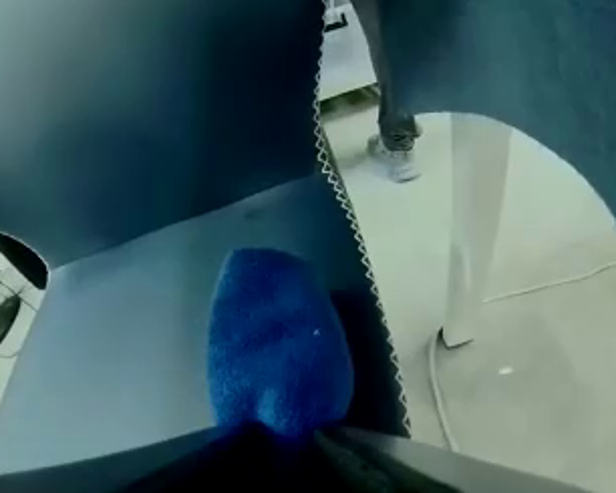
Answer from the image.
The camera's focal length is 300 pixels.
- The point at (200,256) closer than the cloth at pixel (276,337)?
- No
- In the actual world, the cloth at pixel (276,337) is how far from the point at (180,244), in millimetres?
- 179 mm
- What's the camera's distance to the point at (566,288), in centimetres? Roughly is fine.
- 54 cm
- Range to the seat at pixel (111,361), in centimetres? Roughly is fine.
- 19 cm
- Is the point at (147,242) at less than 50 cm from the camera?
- Yes
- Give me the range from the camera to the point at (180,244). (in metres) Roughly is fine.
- 0.26 m
